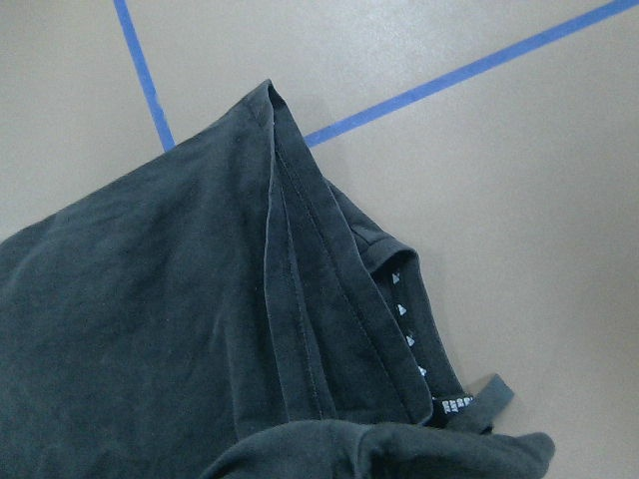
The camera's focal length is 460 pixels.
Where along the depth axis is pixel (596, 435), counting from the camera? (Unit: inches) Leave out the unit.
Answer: 10.9
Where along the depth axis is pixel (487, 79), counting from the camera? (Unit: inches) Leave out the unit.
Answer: 13.0
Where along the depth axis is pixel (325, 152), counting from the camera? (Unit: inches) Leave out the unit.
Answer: 13.4
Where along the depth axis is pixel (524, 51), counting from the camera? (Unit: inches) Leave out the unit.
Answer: 13.0
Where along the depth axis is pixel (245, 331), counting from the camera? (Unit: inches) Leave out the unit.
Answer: 12.2
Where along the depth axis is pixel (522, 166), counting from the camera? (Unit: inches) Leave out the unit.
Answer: 12.4
